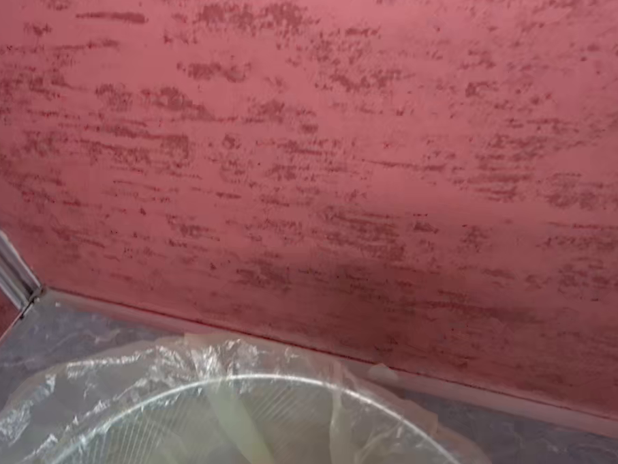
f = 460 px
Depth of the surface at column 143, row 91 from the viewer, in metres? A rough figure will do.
0.39m, roughly.
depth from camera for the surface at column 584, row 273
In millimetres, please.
Maybe 375mm.
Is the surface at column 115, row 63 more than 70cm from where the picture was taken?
no
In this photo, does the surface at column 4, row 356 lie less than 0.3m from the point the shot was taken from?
no
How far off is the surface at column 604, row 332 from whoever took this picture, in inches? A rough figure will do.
16in or so.
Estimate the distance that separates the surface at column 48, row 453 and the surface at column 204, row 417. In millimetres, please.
roughly 76mm
